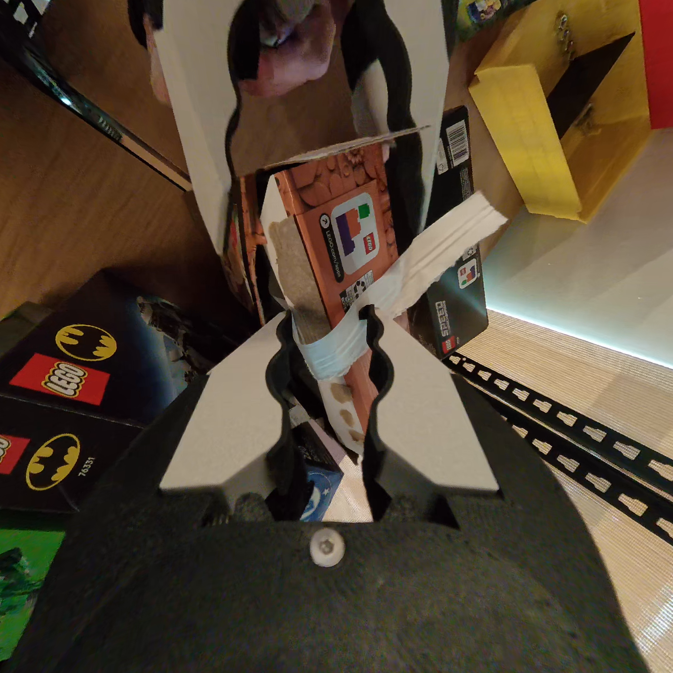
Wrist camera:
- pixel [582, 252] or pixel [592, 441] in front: pixel [592, 441]
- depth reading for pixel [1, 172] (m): 0.255
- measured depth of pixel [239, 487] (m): 0.063
